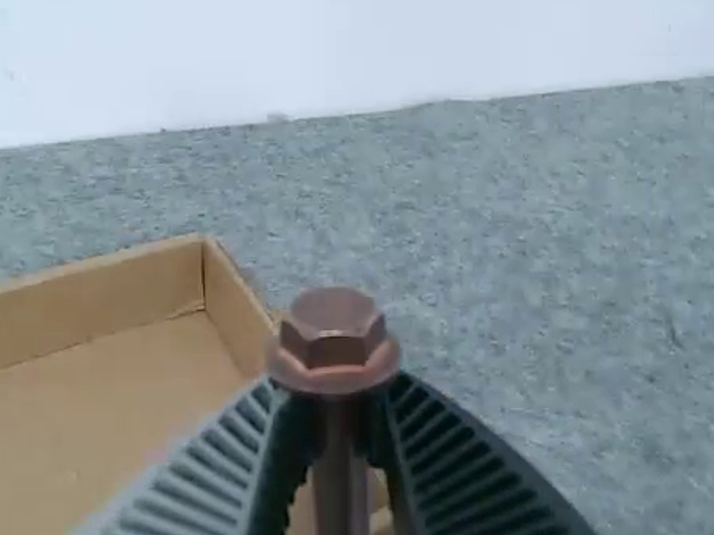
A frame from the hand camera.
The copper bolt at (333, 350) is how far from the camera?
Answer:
Somewhere near 10.8cm.
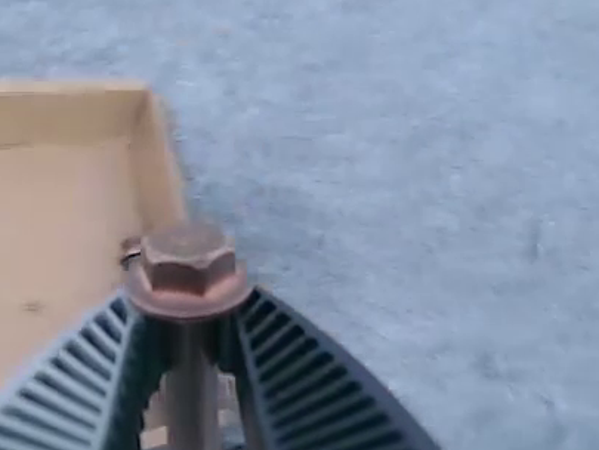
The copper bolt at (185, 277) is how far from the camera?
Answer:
Somewhere near 10.5cm.
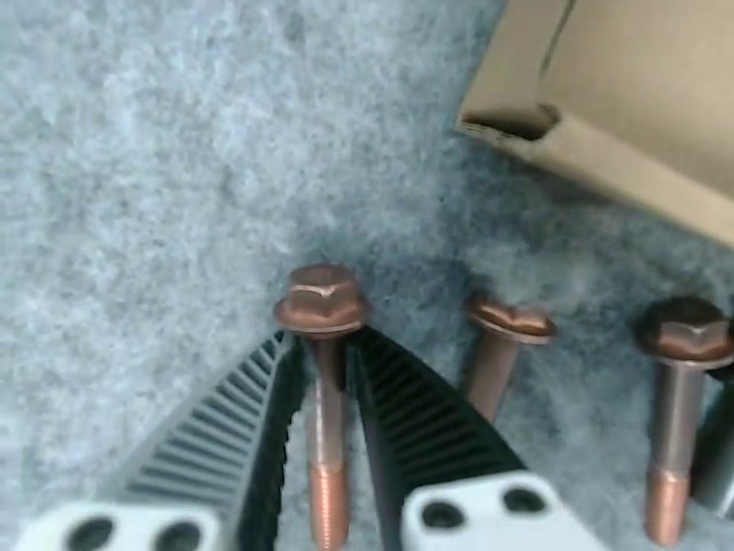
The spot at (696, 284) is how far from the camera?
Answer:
Somewhere near 12.9cm.
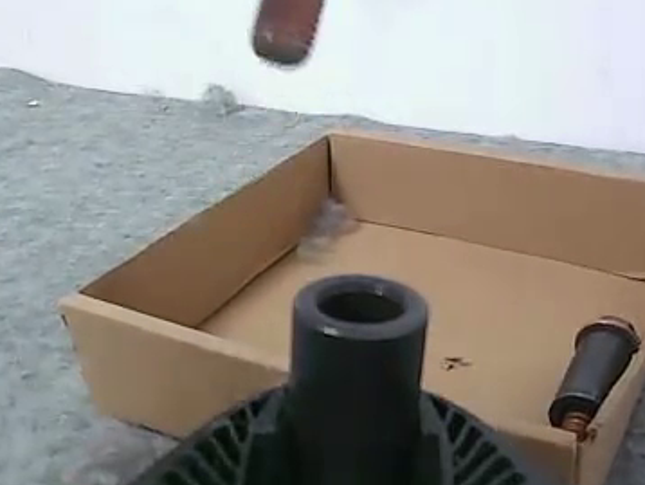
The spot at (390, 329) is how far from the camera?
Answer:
Somewhere near 10.6cm.
